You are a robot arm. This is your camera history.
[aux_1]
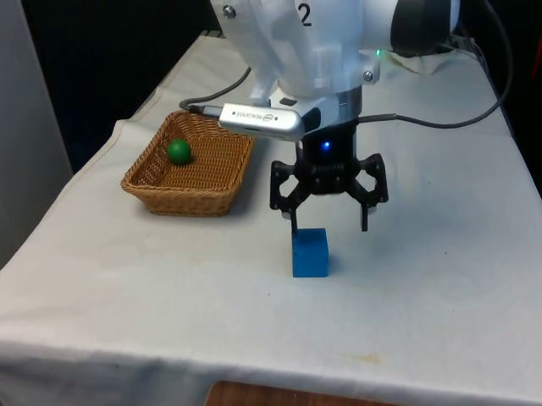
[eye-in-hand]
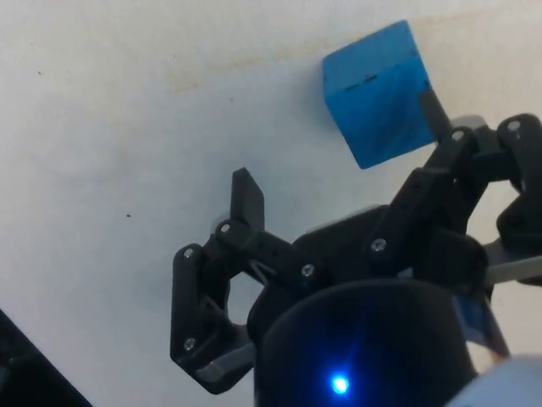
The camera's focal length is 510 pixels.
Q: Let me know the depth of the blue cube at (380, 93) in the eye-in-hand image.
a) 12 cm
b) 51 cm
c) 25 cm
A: c)
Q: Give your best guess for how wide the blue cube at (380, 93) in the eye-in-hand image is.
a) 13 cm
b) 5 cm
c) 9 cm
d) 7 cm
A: b)
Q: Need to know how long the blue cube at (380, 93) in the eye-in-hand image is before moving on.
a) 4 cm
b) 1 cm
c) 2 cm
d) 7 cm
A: d)
